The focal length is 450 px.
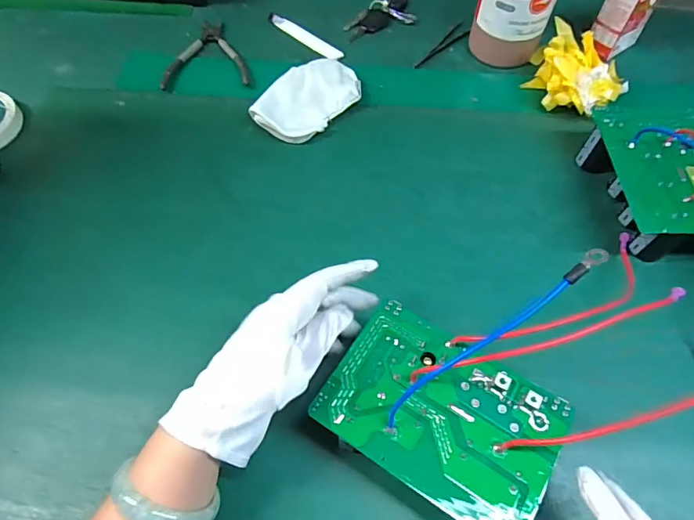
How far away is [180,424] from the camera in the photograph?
0.278m

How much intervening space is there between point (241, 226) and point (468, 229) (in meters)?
0.233

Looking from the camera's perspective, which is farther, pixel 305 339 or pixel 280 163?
pixel 280 163

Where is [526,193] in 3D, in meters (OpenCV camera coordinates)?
(0.192, -0.071, 0.484)

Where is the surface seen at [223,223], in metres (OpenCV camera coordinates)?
(-0.127, -0.037, 0.467)

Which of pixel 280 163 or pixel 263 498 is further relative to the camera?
pixel 280 163

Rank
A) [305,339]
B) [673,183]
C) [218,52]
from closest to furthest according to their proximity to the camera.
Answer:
[305,339], [673,183], [218,52]

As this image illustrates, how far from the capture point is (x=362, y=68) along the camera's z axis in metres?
0.577

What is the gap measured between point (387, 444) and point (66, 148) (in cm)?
45.2

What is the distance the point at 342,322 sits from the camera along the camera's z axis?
0.342 meters

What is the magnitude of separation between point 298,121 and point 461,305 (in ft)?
0.899

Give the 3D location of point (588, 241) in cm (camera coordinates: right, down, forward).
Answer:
(24.0, -1.8, 45.1)

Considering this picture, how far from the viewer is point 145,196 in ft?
1.558

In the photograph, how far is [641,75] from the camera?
562 mm

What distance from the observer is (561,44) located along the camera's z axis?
541 millimetres

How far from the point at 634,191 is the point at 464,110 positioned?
213mm

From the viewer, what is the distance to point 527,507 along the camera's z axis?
0.292 metres

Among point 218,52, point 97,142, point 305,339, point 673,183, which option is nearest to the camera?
point 305,339

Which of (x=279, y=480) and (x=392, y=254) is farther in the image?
(x=392, y=254)

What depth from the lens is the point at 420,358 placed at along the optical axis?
1.128 feet

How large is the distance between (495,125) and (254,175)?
0.932ft

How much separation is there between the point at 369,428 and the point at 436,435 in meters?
0.046

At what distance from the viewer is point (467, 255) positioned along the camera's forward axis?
0.452 m
